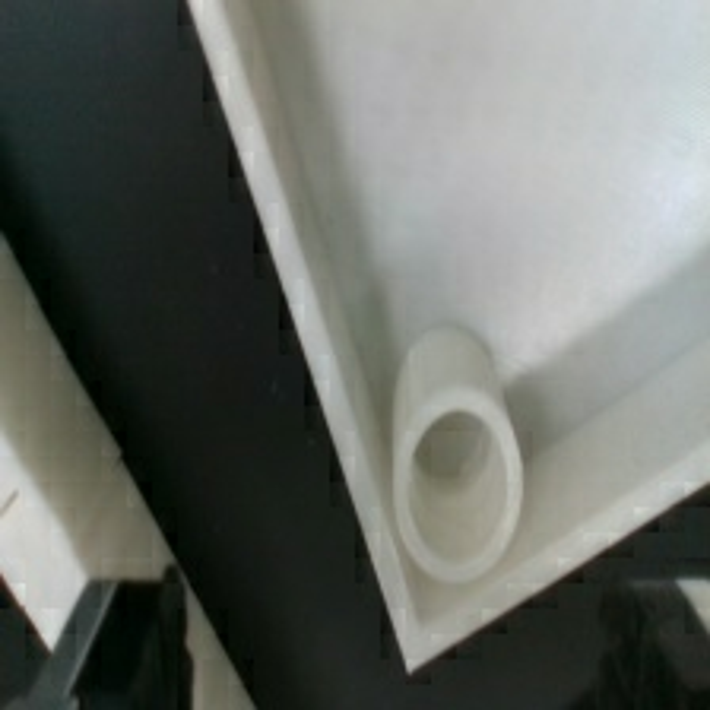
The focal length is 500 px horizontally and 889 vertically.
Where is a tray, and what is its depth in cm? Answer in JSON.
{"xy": [477, 191], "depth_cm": 13.7}
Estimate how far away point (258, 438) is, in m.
0.16
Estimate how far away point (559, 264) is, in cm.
14.0
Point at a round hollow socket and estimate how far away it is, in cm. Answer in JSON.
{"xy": [461, 483], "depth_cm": 14.9}
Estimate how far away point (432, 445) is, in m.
0.15
